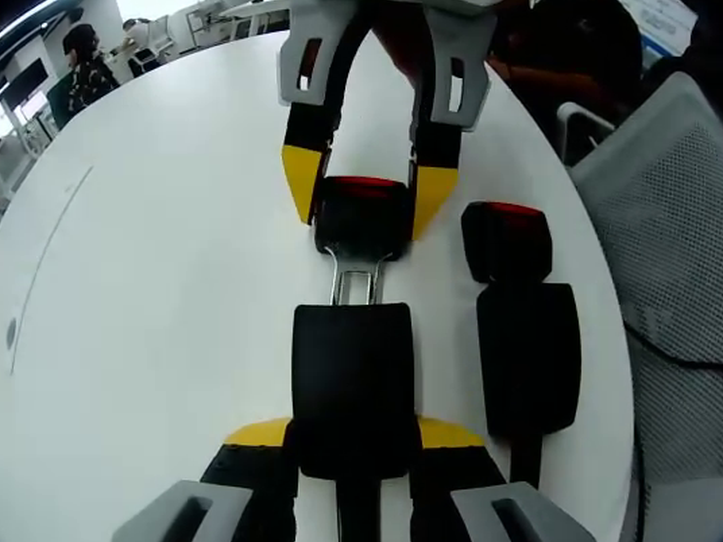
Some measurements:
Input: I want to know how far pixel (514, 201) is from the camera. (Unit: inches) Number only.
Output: 7.4
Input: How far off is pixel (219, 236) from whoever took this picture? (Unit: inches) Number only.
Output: 6.8
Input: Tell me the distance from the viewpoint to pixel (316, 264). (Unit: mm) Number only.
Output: 162
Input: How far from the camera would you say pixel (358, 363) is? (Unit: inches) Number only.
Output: 3.9
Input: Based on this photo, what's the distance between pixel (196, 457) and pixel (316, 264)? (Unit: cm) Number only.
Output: 13.0
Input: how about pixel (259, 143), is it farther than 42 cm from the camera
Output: nope
